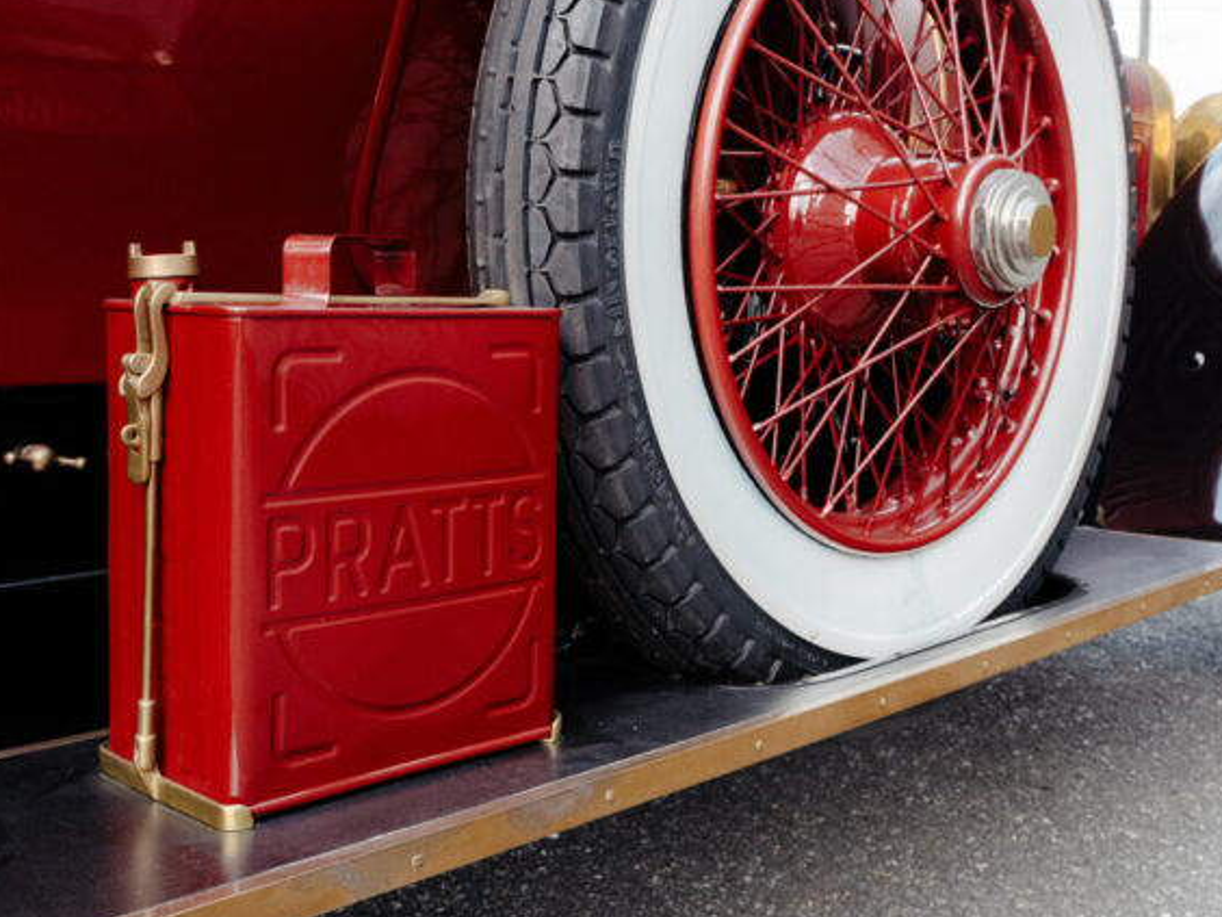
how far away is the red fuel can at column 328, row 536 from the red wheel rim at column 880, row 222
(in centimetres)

approx 55.1 centimetres

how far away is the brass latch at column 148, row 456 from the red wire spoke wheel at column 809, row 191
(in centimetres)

approx 58.3 centimetres

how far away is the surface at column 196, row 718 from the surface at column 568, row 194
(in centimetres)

approx 42.9 centimetres

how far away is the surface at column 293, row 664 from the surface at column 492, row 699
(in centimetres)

approx 16.0 centimetres

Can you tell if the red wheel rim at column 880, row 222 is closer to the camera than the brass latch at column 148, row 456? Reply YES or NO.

NO

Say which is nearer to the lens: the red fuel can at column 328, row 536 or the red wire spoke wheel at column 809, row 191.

The red fuel can, it seems.

